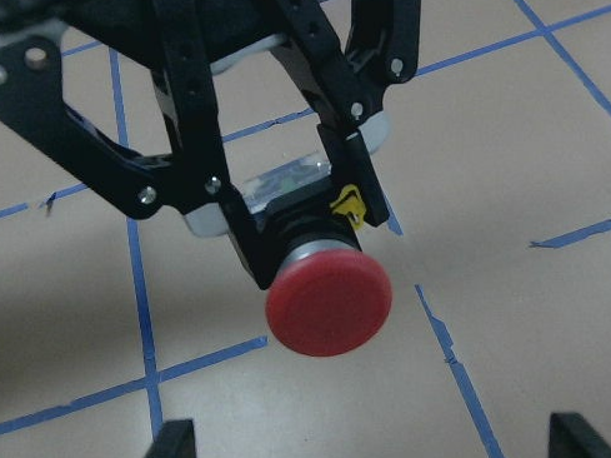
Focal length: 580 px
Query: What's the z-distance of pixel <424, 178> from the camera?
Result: Approx. 0.547 m
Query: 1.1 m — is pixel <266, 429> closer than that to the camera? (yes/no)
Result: Yes
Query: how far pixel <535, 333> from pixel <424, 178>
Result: Approx. 0.175 m
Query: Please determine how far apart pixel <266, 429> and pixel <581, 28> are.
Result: Approx. 0.519 m
